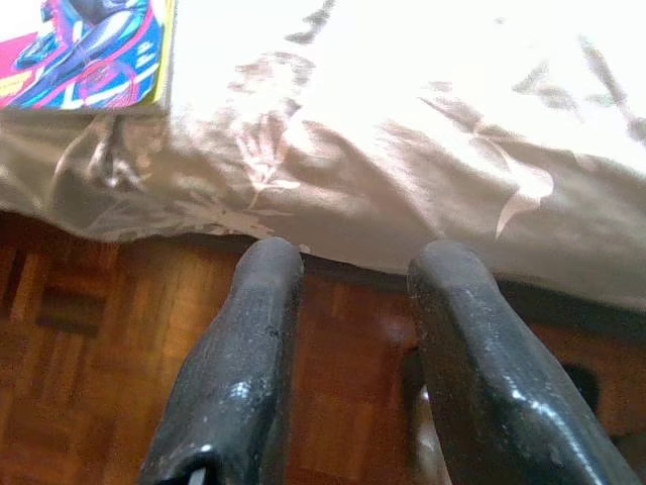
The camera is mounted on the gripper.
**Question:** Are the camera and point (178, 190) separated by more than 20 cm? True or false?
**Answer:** True.

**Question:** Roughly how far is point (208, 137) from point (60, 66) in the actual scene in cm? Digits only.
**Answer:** 10.3

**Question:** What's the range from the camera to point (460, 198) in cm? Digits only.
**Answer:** 23.5

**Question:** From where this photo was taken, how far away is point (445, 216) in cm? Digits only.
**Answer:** 24.2

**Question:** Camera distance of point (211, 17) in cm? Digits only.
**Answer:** 24.6

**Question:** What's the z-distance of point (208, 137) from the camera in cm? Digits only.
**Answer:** 25.2

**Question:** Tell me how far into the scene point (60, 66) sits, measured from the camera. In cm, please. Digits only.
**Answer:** 24.9

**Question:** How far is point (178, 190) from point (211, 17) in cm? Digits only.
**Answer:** 11.2

